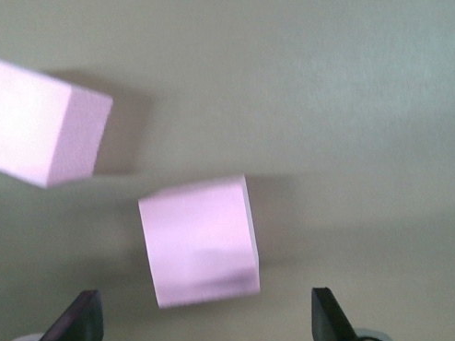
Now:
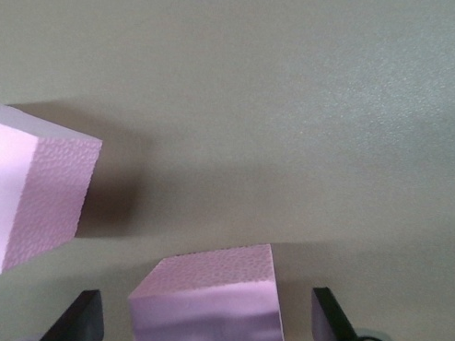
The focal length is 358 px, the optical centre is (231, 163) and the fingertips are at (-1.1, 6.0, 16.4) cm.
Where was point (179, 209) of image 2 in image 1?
[172, 152]
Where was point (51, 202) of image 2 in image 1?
[78, 140]
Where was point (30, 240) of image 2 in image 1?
[64, 167]
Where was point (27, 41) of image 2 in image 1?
[52, 20]
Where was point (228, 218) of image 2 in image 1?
[211, 158]
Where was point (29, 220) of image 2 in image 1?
[64, 152]
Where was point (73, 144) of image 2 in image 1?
[92, 98]
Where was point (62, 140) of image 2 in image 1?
[86, 93]
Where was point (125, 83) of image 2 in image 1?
[130, 53]
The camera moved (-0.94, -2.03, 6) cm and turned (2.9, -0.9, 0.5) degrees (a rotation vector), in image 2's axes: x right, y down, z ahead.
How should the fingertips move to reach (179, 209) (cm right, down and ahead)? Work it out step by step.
In image 1: (172, 152)
Lens distortion: small
Without the rotation = (172, 152) rotated by (-2.9, 0.9, -0.5) degrees = (178, 171)
Shift in y = 171 - 209 = -38 px
Pixels from centre = 171 - 163 = 8 px
Depth = (focal length · move down - pixels from centre · move ahead) / shift = (358 · (-2.03) - 8 · 6) / (-38) = (-726.74 - 48) / (-38) = -774.74 / (-38) = 20.4 cm
Right of the camera = (x - centre x) · depth / focal length = (179 - 231) · 20.4 / 358 = -3.0 cm
Down from the camera = (y - centre y) · depth / focal length = (209 - 163) · 20.4 / 358 = 2.6 cm
Offset = (right, down, depth) - fingertips = (-3.0, 2.6, 20.4) - (-1.1, 6.0, 16.4) = (-1.9, -3.4, 4.0) cm
Would the fingertips close on that exact spot? no
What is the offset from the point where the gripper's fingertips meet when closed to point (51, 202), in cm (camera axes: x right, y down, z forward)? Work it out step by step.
In image 1: (78, 140)
Lens distortion: small
Without the rotation = (78, 140) rotated by (-2.9, 0.9, -0.5) degrees = (85, 160)
Shift in y = 160 - 202 = -42 px
Pixels from centre = 160 - 163 = -3 px
Depth = (focal length · move down - pixels from centre · move ahead) / shift = (358 · (-2.03) - (-3) · 6) / (-42) = (-726.74 - (-18)) / (-42) = -708.74 / (-42) = 16.9 cm
Right of the camera = (x - centre x) · depth / focal length = (51 - 231) · 16.9 / 358 = -8.5 cm
Down from the camera = (y - centre y) · depth / focal length = (202 - 163) · 16.9 / 358 = 1.8 cm
Offset = (right, down, depth) - fingertips = (-8.5, 1.8, 16.9) - (-1.1, 6.0, 16.4) = (-7.4, -4.2, 0.5) cm
Would the fingertips close on that exact spot? no
